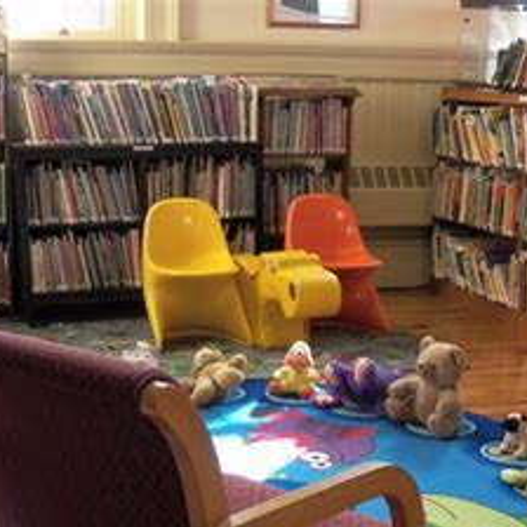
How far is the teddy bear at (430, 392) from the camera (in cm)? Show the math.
Opposite edges: (432, 336), (432, 435)
Actual size: about 31.9 cm
Size in the image = 435 - 336 = 99 px
Focal length: about 1220 px
Depth = focal length * actual size / size in the image = 1220 * 31.9 / 99 = 393.1 cm
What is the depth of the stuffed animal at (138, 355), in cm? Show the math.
Opposite edges: (120, 353), (159, 361)
Actual size: about 15.1 cm
Size in the image = sqrt((159 - 120)^2 + (361 - 353)^2) = 40 px
Depth = focal length * actual size / size in the image = 1220 * 15.1 / 40 = 460.6 cm
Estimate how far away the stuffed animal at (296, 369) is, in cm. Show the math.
Opposite edges: (298, 340), (298, 399)
Actual size: about 20.9 cm
Size in the image = 399 - 340 = 59 px
Depth = focal length * actual size / size in the image = 1220 * 20.9 / 59 = 432.2 cm
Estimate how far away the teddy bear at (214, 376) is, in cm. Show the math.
Opposite edges: (181, 379), (245, 379)
Actual size: about 22.3 cm
Size in the image = 245 - 181 = 64 px
Depth = focal length * actual size / size in the image = 1220 * 22.3 / 64 = 425.1 cm
